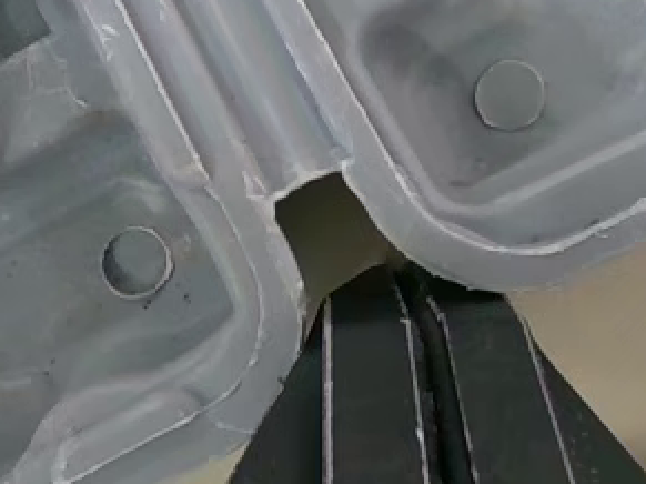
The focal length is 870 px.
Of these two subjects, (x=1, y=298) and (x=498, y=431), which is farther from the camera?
(x=1, y=298)

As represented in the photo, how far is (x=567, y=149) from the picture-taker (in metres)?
0.090

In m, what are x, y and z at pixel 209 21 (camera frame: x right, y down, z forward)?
(-0.012, -0.022, 0.088)

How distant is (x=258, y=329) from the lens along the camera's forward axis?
0.083 meters

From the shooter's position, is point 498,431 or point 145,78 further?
point 145,78

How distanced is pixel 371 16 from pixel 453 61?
0.038 feet

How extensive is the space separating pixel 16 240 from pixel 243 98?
3.5 cm

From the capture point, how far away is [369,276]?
87 millimetres

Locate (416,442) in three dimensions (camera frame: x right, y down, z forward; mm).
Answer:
(7, 15, 65)

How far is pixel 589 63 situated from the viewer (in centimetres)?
9.5

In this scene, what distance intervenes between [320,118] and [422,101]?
0.046ft

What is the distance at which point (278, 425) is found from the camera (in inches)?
2.68

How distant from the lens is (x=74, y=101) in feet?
0.305

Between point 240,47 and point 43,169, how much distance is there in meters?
0.028

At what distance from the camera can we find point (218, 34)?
0.088 metres

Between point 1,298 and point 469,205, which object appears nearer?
point 469,205

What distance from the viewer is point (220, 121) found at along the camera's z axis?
0.086 meters

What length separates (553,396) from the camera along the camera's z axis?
0.069 m

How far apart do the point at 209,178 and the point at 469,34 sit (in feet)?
0.109

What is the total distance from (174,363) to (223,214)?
0.016 metres

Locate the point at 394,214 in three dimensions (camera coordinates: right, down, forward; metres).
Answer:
(0.006, -0.003, 0.081)
